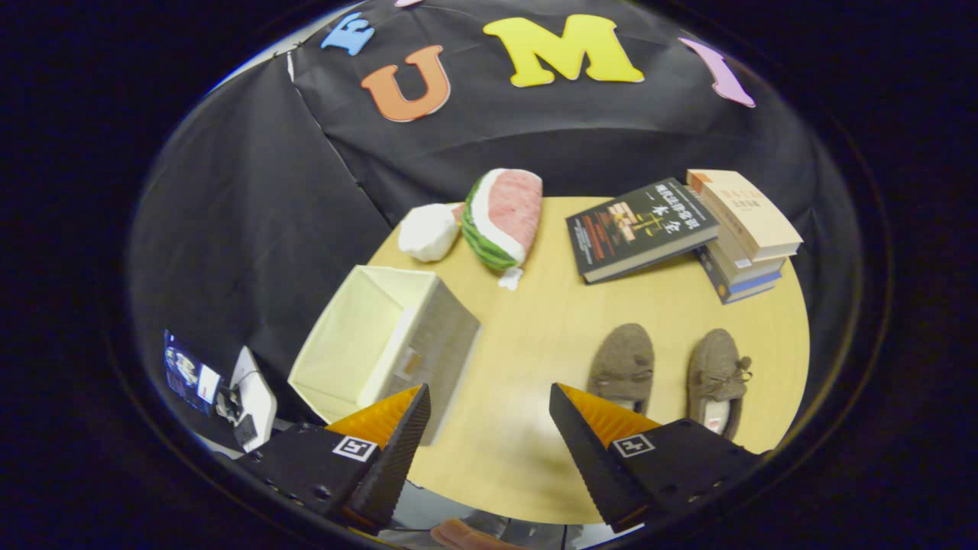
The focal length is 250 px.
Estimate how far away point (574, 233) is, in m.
0.459
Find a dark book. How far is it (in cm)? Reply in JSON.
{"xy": [637, 227], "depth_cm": 36.3}
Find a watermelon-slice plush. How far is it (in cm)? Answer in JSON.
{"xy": [500, 218], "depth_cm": 43.3}
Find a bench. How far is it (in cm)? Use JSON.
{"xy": [535, 320], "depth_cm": 40.4}
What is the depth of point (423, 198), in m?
0.887
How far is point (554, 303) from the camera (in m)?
0.415
